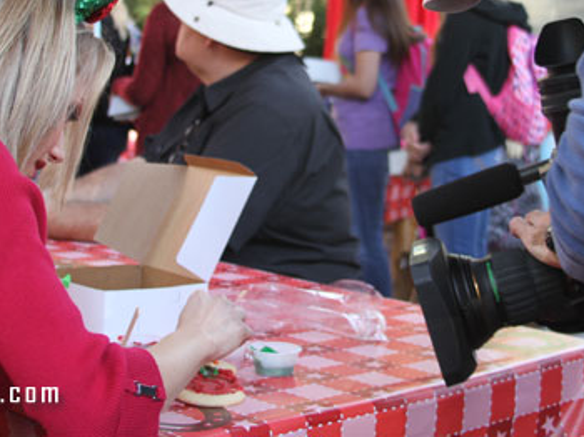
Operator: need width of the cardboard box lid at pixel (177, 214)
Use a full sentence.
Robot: The physical width of the cardboard box lid at pixel (177, 214) comes out to 0.3 m.
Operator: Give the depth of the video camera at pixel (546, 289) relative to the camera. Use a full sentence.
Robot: The estimated depth of the video camera at pixel (546, 289) from the camera is 2.1 m.
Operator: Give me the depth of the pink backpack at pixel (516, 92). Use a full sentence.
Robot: The pink backpack at pixel (516, 92) has a depth from the camera of 4.7 m.
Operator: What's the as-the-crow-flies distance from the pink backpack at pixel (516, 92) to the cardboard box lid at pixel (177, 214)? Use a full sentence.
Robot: The pink backpack at pixel (516, 92) and the cardboard box lid at pixel (177, 214) sit about 2.2 m from each other.
